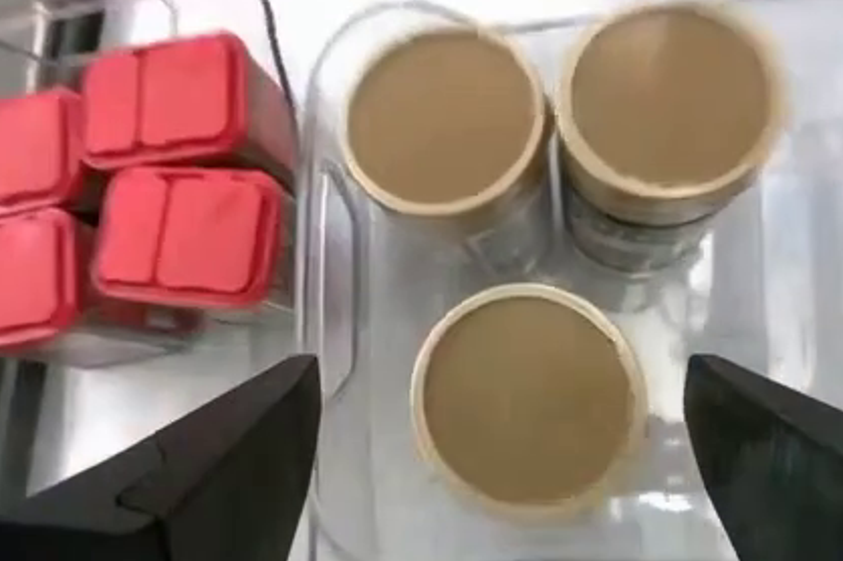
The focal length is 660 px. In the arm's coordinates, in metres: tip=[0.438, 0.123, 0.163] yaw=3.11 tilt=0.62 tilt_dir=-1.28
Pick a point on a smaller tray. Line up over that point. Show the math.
Smaller tray: pixel (263, 11)
Where the gripper would land: (541, 401)
Offset right in the picture ≈ -0.144 m
Offset up in the picture ≈ 0.202 m
Picture right, in the arm's axes = (cos(yaw), sin(yaw)) = (cos(3.11), sin(3.11)) = (-1.000, 0.032)
Picture up, in the arm's axes = (-sin(yaw), cos(yaw)) = (-0.032, -1.000)
Move = offset right × picture right + offset up × picture up = -0.144 × (-1.000, 0.032) + 0.202 × (-0.032, -1.000) = (0.138, -0.207) m
Goal = tip + move = (0.438, 0.123) + (0.138, -0.207) = (0.576, -0.084) m
Length of the move = √(0.138² + (-0.207)²) = 0.249 m
Lined up before the move (within 0.02 m)? 0.249 ≥ 0.02, so no
